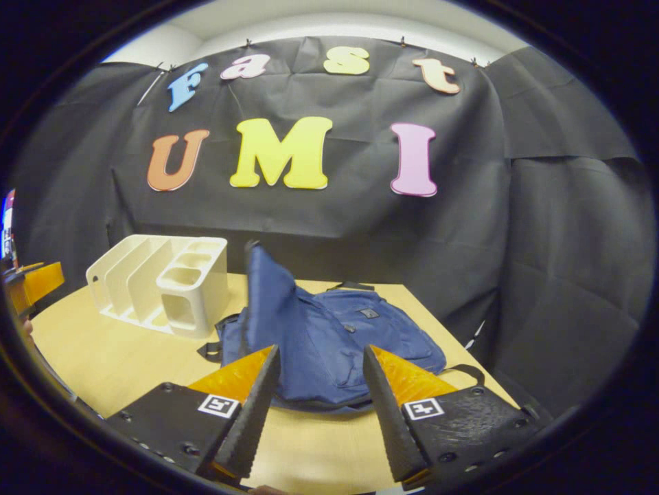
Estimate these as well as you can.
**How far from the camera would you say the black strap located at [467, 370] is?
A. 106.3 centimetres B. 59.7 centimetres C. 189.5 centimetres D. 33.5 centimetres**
D. 33.5 centimetres

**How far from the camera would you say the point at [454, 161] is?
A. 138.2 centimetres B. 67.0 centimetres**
B. 67.0 centimetres

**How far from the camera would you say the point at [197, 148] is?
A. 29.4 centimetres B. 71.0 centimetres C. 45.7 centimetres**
B. 71.0 centimetres

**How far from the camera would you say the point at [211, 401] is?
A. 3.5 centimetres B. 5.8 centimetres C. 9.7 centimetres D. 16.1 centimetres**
B. 5.8 centimetres

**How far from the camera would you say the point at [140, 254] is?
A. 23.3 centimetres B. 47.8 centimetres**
B. 47.8 centimetres

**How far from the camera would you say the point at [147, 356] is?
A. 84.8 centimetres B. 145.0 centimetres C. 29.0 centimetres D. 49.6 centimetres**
C. 29.0 centimetres

